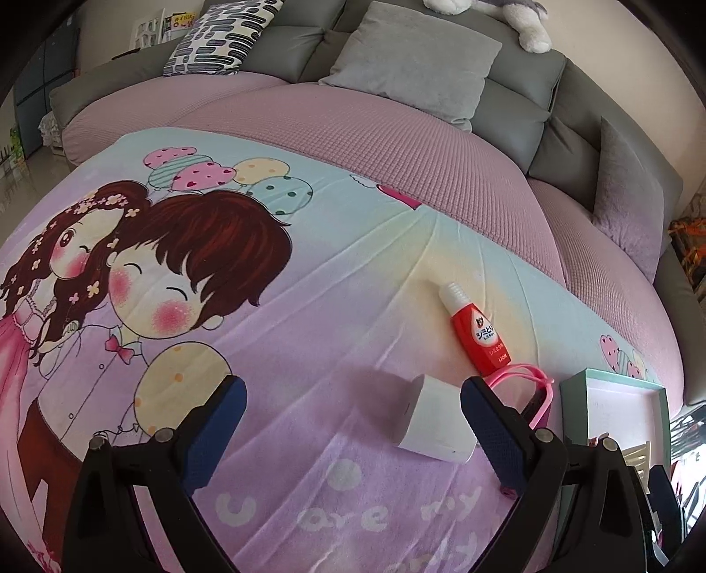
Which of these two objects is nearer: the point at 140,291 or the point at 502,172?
the point at 140,291

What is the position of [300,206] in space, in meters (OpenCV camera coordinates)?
(-0.043, -0.082, 0.216)

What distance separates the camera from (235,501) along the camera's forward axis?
0.327 feet

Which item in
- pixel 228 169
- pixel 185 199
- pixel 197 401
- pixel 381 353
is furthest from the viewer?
pixel 228 169

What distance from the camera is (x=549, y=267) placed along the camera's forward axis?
0.317 meters

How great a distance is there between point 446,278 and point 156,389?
22.1 centimetres

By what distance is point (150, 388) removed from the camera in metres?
0.118

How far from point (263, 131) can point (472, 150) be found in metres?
0.398

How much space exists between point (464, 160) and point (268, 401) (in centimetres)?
46.3

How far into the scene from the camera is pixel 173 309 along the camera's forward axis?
0.144 meters

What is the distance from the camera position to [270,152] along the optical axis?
269mm

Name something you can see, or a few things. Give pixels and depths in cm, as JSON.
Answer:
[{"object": "white block", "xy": [435, 419], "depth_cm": 12.4}, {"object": "red bottle", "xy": [479, 331], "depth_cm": 17.1}, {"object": "cartoon-print cloth", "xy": [309, 309], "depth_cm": 16.7}]

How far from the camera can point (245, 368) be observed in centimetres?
13.9

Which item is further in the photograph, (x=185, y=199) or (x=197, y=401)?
(x=185, y=199)

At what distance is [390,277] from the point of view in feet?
0.646

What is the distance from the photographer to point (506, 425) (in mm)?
72

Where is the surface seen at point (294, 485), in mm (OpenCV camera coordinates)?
(-29, 92, 113)

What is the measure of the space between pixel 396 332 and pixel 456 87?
666 millimetres
